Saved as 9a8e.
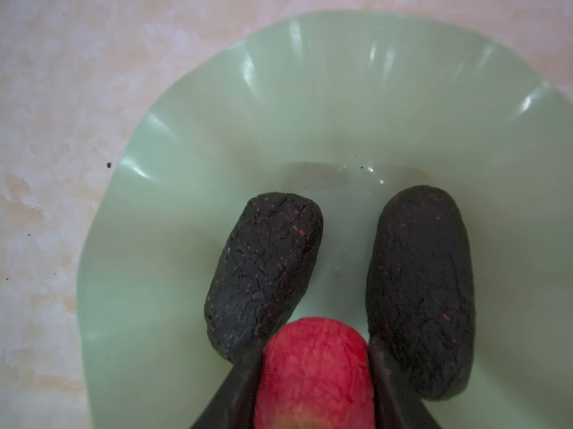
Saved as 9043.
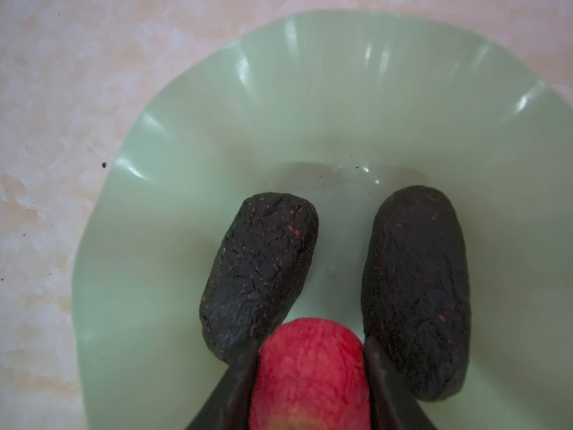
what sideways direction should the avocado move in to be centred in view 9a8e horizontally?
Left.
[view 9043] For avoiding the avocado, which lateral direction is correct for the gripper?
Left.
